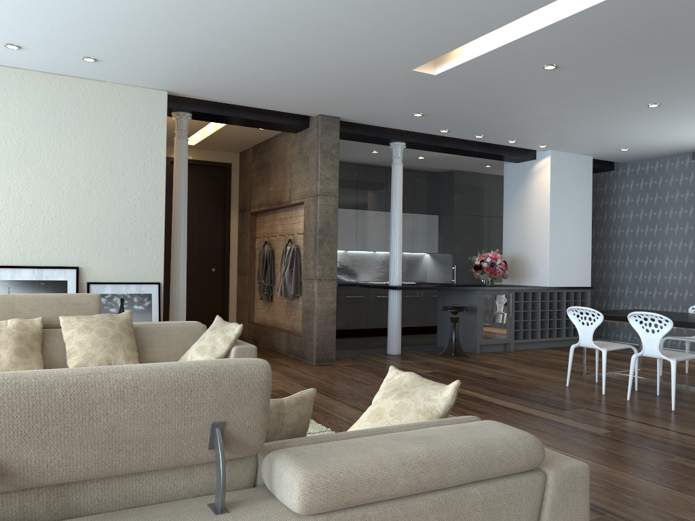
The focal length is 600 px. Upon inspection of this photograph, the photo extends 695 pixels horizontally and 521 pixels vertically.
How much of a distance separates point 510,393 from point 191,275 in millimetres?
5537

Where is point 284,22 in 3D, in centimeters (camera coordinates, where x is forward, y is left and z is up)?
(449, 47, 177)

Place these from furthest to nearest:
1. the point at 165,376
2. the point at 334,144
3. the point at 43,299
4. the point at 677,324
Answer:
the point at 334,144 > the point at 677,324 > the point at 43,299 > the point at 165,376

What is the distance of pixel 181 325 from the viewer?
486 centimetres

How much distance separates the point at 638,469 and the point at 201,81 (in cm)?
500

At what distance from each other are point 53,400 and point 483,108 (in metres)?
6.25

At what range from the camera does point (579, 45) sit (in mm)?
4841

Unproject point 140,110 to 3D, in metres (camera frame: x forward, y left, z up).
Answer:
(6.18, 2.12, 1.54)

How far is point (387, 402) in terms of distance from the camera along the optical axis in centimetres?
237

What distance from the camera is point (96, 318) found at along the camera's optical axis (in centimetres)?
445

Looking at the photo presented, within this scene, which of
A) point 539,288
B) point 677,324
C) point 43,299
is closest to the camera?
point 43,299

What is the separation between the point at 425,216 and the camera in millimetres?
11228

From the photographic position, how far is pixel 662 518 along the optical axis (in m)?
2.90

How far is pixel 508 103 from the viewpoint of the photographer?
6558mm

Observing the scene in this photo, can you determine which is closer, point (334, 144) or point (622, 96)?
point (622, 96)

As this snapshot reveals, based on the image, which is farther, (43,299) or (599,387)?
(599,387)

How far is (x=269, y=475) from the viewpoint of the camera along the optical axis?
61.5 inches

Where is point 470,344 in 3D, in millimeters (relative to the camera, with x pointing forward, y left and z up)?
(8524, -1735, -1197)

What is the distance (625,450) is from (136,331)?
3614 mm

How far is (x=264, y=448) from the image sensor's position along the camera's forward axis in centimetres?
166

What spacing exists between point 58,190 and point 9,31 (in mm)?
1559

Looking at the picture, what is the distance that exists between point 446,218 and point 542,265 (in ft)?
8.22

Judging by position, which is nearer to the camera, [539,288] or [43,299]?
[43,299]
